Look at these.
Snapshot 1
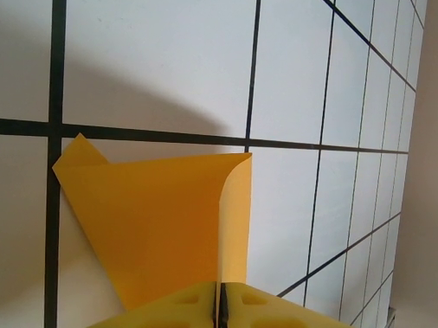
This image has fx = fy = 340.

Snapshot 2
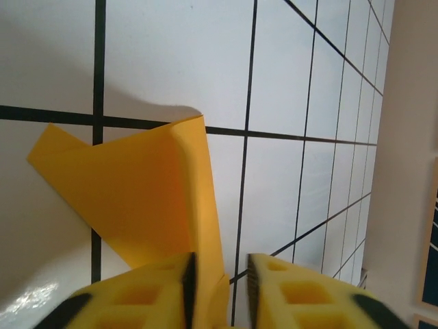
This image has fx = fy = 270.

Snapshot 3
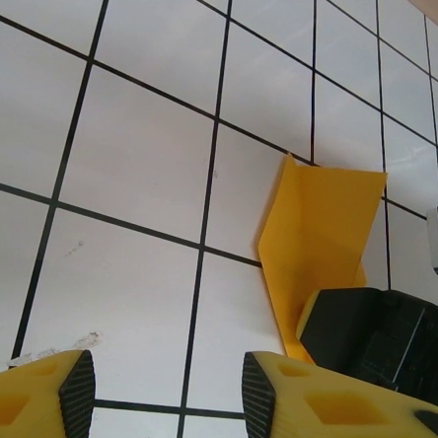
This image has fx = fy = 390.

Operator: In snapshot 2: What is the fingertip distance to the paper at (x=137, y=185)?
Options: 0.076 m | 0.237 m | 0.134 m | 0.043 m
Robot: 0.043 m
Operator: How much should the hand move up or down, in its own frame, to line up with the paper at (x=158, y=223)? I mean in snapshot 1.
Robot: up: 0.013 m
